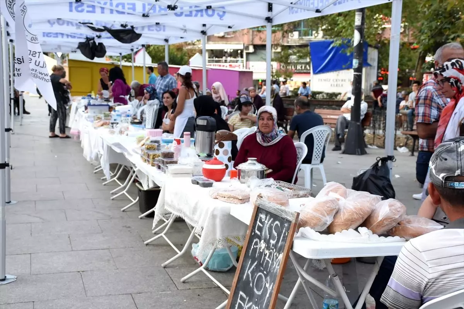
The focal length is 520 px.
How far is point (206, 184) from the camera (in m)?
3.881
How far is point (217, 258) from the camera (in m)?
4.297
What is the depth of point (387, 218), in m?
2.551
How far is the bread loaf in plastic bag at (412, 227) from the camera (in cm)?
251.6
